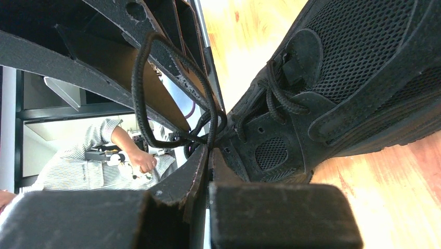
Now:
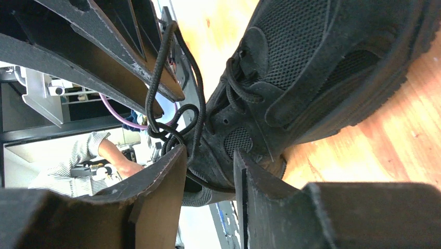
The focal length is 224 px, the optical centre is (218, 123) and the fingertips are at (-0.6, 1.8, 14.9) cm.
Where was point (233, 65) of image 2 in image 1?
[274, 69]
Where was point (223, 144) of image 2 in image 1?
[255, 154]
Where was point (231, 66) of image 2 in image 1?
[273, 69]
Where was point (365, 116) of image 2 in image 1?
[420, 137]
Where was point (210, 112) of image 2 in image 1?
[244, 118]
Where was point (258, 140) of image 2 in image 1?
[295, 153]
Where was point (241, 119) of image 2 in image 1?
[279, 129]
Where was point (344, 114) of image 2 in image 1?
[398, 134]
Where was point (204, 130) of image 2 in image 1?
[234, 136]
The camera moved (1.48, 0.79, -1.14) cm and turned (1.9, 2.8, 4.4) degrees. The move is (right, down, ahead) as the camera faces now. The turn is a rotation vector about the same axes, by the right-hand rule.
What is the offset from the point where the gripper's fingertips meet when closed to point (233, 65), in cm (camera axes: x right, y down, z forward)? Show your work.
Match in image 1: (274, 69)
Lens distortion: small
Corrected for the turn = (274, 69) rotated by (-1.9, -2.8, -4.4) degrees = (258, 74)
Shift in x = 258 - 233 = 25 px
Pixels from centre = 258 - 218 = 40 px
Depth = (focal length · move right - pixels from centre · move ahead) / shift = (224 · 1.48 - 40 · (-1.14)) / 25 = (331.52 - (-45.6)) / 25 = 377.12 / 25 = 15.1 cm
Right of the camera = (x - centre x) · depth / focal length = (233 - 218) · 15.1 / 224 = 1.0 cm
Down from the camera = (y - centre y) · depth / focal length = (65 - 123) · 15.1 / 224 = -3.9 cm
Offset = (right, down, depth) - fingertips = (1.0, -3.9, 15.1) - (-0.6, 1.8, 14.9) = (1.6, -5.7, 0.2) cm
Would the fingertips close on that exact spot? no
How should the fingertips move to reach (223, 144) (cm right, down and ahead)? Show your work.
Match in image 1: (255, 154)
Lens distortion: small
Corrected for the turn = (255, 154) rotated by (-1.9, -2.8, -4.4) degrees = (247, 159)
Shift in x = 247 - 223 = 24 px
Pixels from centre = 247 - 218 = 29 px
Depth = (focal length · move right - pixels from centre · move ahead) / shift = (224 · 1.48 - 29 · (-1.14)) / 24 = (331.52 - (-33.06)) / 24 = 364.58 / 24 = 15.2 cm
Right of the camera = (x - centre x) · depth / focal length = (223 - 218) · 15.2 / 224 = 0.3 cm
Down from the camera = (y - centre y) · depth / focal length = (144 - 123) · 15.2 / 224 = 1.4 cm
Offset = (right, down, depth) - fingertips = (0.3, 1.4, 15.2) - (-0.6, 1.8, 14.9) = (0.9, -0.4, 0.3) cm
Would the fingertips close on that exact spot? yes
